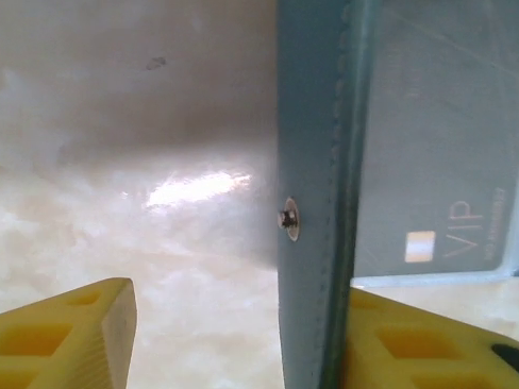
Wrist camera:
The straight-line distance between the gripper tips and the dark grey credit card located at (450, 145) is three inches.
